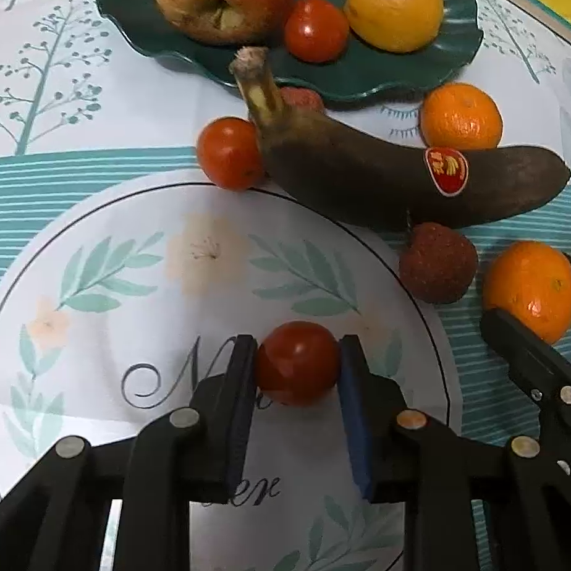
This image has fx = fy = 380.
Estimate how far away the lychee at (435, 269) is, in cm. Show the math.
Actual size ≈ 2.8 cm
Endpoints: (422, 300), (453, 230)
Size in pixels = √((453 − 422)² + (300 − 230)²) = 77 px
Distance from the camera = focal length × actual size ÷ size in pixels = 380 × 2.8 ÷ 77 = 13.8 cm
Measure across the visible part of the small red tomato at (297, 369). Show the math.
Actual size ≈ 2.7 cm
Endpoints: (297, 321), (297, 406)
Size in pixels = 406 − 321 = 85 px
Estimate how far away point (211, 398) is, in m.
0.09
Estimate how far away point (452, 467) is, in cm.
6.1
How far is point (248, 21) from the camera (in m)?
0.14
